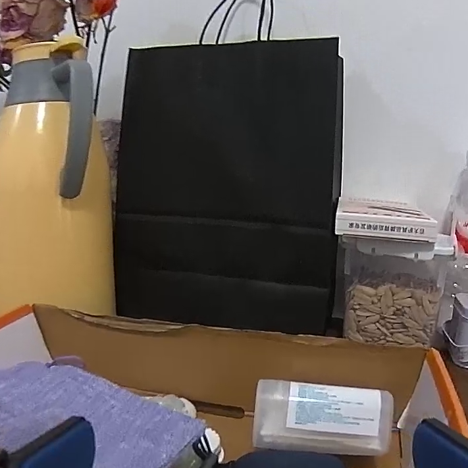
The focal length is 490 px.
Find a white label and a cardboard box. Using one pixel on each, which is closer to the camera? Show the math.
White label: at (314, 405), depth ≈ 28.5 cm
Cardboard box: at (212, 366), depth ≈ 37.1 cm
Depths: 28.5 < 37.1
Closer: white label
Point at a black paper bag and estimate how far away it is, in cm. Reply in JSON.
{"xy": [230, 144], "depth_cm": 50.7}
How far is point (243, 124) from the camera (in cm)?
49.7
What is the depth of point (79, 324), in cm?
38.6
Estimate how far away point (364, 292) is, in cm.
49.5
